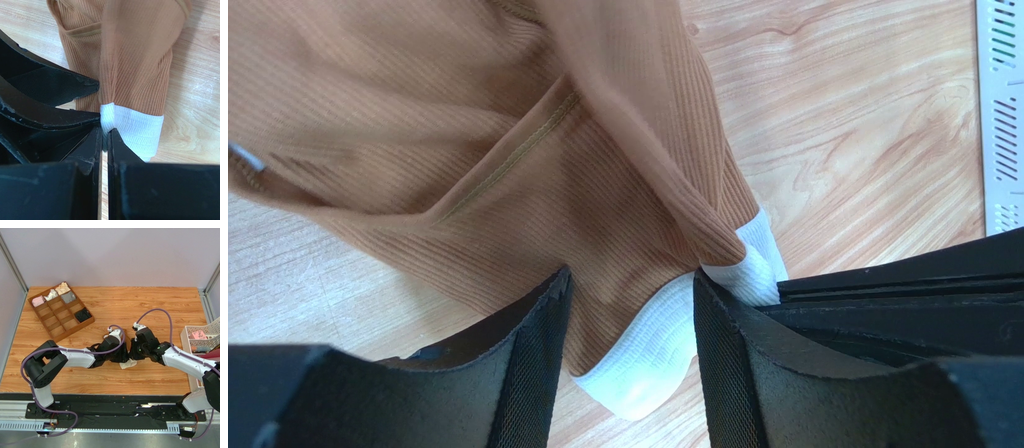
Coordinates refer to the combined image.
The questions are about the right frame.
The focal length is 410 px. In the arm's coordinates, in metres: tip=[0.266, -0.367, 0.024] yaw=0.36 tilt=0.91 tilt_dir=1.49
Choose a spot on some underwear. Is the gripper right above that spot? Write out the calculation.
Underwear: pixel (508, 141)
Going straight down, the gripper lands at: (629, 279)
Offset right in the picture ≈ -0.044 m
Offset up in the picture ≈ 0.048 m
Picture right, in the arm's axes = (cos(yaw), sin(yaw)) = (cos(0.36), sin(0.36)) = (0.936, 0.352)
Picture up, in the arm's axes = (-sin(yaw), cos(yaw)) = (-0.352, 0.936)
Move = offset right · picture right + offset up · picture up = -0.044 · (0.936, 0.352) + 0.048 · (-0.352, 0.936) = (-0.058, 0.029) m
Target = tip + move = (0.266, -0.367) + (-0.058, 0.029) = (0.208, -0.338) m
Distance to move = √((-0.058)² + 0.029²) = 0.065 m
Lined up (within 0.02 m)? 0.065 ≥ 0.02, so no
